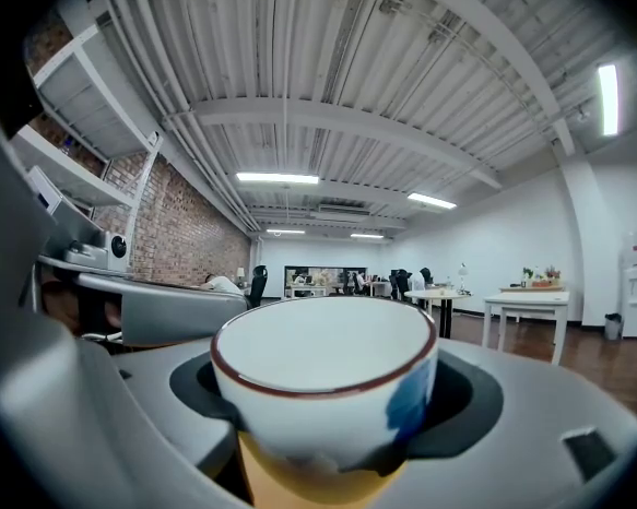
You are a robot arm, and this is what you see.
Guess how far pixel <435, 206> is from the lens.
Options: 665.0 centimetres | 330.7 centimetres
330.7 centimetres
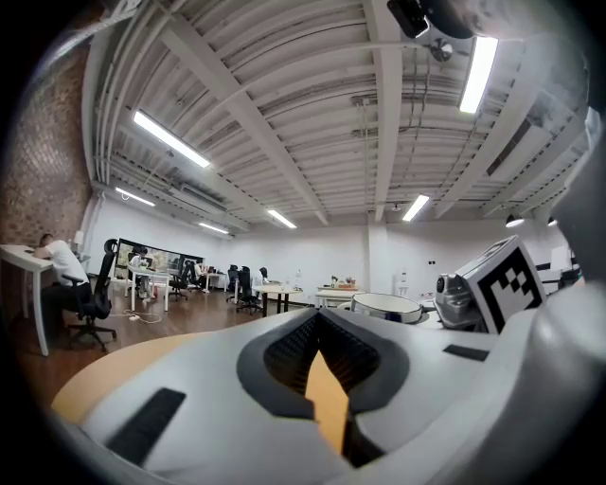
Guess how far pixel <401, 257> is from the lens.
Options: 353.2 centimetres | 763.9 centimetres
353.2 centimetres
